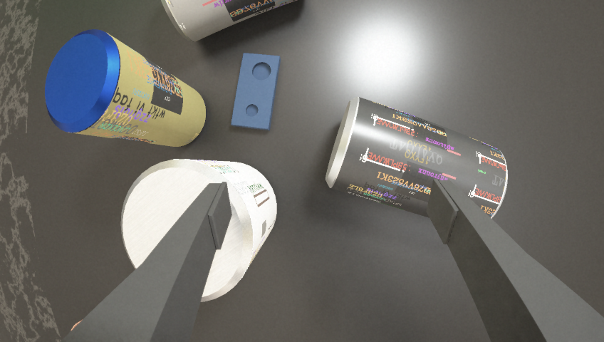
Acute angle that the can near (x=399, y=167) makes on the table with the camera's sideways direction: 17 degrees
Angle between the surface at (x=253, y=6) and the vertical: 5 degrees
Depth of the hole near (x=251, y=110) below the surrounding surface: 4 millimeters
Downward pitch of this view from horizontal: 88 degrees
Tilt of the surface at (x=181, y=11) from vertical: 41 degrees
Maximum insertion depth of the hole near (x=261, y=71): 5 millimeters
